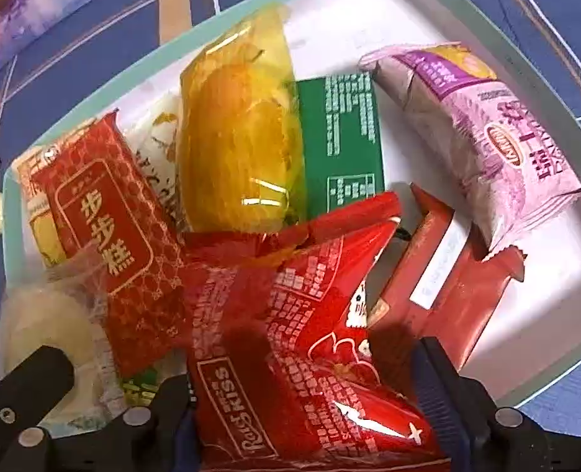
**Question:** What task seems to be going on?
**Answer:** Picking up or placing a packaged snack in a tray.

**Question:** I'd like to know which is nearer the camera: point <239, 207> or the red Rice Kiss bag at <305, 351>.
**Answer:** red Rice Kiss bag at <305, 351>

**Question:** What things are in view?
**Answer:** A white tray with a pale green rim holds red, yellow, green, pink and clear snack packs, with a black gripper in front and a dark blue striped surface beneath.

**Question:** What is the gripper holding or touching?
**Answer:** The black gripper's fingers are on either side of a shiny red snack bag, which it seems to be gripping.

